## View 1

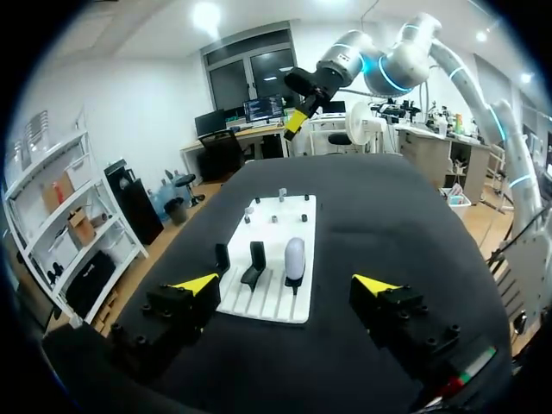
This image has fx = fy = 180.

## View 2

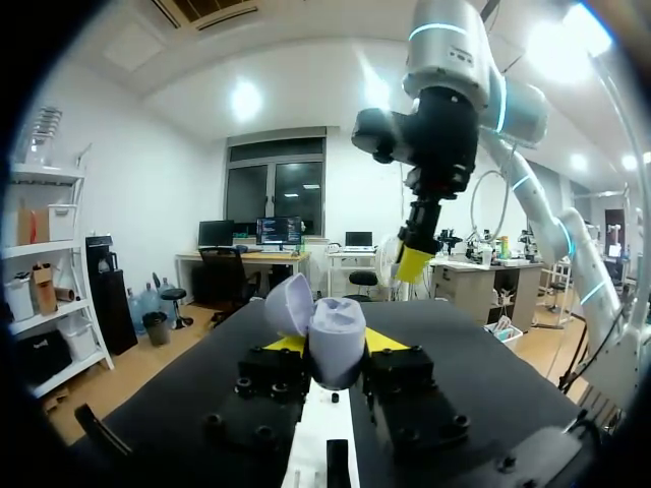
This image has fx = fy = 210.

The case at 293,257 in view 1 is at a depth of 0.21 m.
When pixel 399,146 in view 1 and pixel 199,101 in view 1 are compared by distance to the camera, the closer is pixel 399,146 in view 1.
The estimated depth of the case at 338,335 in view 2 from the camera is 0.08 m.
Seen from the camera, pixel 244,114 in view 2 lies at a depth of 2.15 m.
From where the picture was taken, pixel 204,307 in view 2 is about 2.39 m away.
